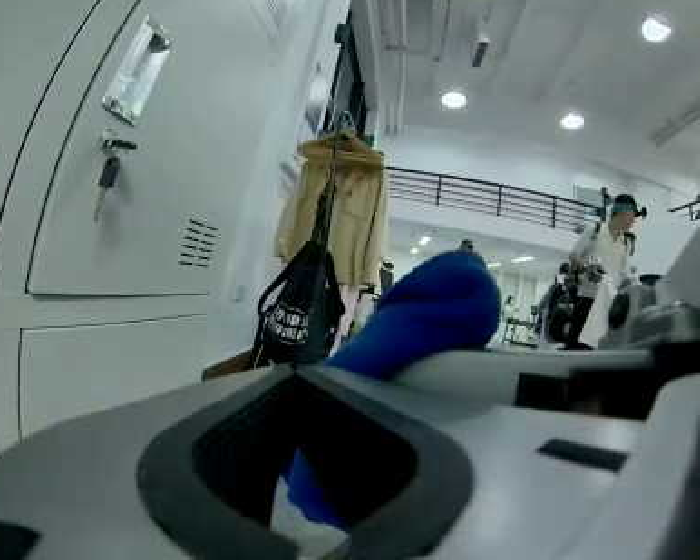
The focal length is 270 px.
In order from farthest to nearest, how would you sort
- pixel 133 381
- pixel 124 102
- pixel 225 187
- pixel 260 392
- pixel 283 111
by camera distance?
pixel 283 111
pixel 225 187
pixel 133 381
pixel 124 102
pixel 260 392

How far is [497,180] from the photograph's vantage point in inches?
234.45

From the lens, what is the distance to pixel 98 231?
173 millimetres

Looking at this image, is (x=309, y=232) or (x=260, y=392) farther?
(x=309, y=232)

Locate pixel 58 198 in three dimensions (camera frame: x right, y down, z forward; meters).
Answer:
(-0.217, -0.054, 0.129)

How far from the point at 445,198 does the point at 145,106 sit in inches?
260.39

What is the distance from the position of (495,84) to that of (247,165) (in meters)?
6.892

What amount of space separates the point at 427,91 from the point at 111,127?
7.155 m

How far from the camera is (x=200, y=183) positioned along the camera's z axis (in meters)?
0.291

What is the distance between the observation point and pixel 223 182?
33.9 cm

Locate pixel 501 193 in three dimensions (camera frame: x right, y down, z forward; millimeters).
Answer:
(3583, -1894, 5965)

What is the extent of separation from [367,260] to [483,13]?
5.254m

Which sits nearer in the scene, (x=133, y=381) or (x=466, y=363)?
(x=466, y=363)

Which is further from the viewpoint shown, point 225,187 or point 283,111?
point 283,111

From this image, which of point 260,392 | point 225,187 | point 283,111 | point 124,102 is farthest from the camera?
point 283,111

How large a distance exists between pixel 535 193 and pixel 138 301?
24.663 ft

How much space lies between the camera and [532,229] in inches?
229.21

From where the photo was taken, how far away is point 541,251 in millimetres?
5798

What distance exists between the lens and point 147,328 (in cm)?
26.8

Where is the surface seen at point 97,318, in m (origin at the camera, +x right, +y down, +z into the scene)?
(-0.235, 0.047, 0.195)

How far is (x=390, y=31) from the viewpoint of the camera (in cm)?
388.8

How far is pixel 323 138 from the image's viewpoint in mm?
1294

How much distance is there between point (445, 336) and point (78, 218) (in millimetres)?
262
